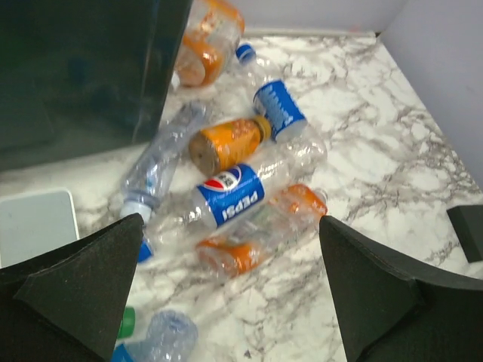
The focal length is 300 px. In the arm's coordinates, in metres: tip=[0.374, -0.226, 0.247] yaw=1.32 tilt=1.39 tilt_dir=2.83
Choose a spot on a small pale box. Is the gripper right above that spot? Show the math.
Small pale box: pixel (38, 226)
Going straight down, the gripper lands at: (171, 291)
Offset right in the image ≈ -0.143 m
Offset up in the image ≈ 0.051 m
Image right, in the arm's axes = (cos(yaw), sin(yaw)) = (cos(1.32), sin(1.32)) = (0.248, 0.969)
Image up, in the arm's axes = (-sin(yaw), cos(yaw)) = (-0.969, 0.248)
Move = offset right * image right + offset up * image up = -0.143 * (0.248, 0.969) + 0.051 * (-0.969, 0.248) = (-0.085, -0.126) m
New position = tip + move = (0.374, -0.226) + (-0.085, -0.126) = (0.289, -0.352) m
Distance to move = sqrt((-0.085)^2 + (-0.126)^2) = 0.152 m
Lined up (within 0.02 m)? 0.152 >= 0.02, so no
